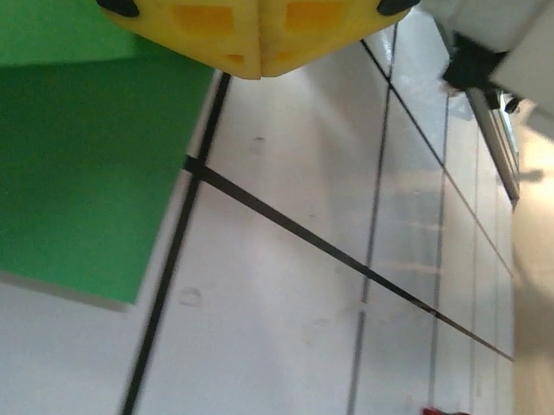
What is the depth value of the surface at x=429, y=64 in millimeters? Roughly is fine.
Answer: 261
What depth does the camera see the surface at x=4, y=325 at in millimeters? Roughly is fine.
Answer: 62
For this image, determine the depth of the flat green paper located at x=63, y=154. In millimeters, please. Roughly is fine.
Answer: 70
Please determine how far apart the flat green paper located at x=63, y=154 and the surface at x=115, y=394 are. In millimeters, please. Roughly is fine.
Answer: 48
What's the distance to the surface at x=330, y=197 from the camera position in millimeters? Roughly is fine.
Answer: 146
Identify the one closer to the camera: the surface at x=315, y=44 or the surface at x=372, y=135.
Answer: surface at x=315, y=44
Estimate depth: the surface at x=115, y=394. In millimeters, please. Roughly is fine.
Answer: 77
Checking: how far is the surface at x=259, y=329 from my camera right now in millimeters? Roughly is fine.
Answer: 111
